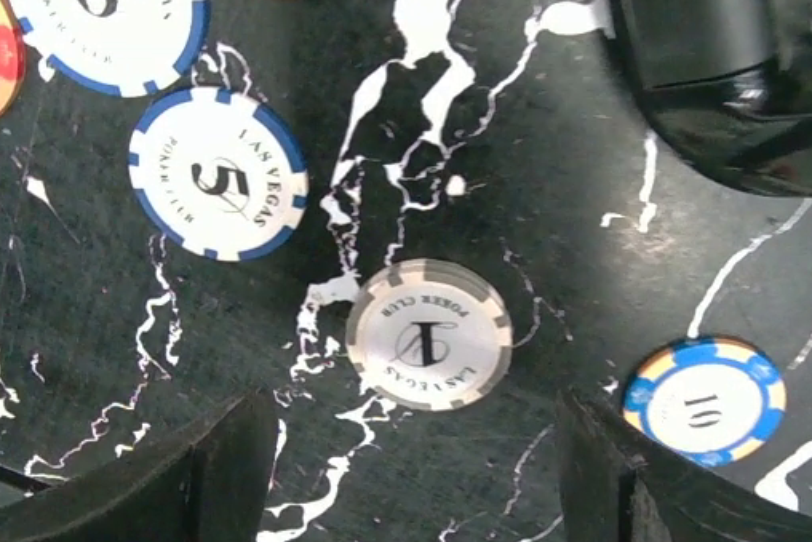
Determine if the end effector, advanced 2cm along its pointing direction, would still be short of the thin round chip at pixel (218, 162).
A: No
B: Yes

B: Yes

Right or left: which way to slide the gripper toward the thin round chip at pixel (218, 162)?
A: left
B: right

A: left

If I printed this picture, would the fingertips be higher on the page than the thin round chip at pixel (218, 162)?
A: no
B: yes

A: no

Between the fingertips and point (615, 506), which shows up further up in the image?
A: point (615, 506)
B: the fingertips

B: the fingertips

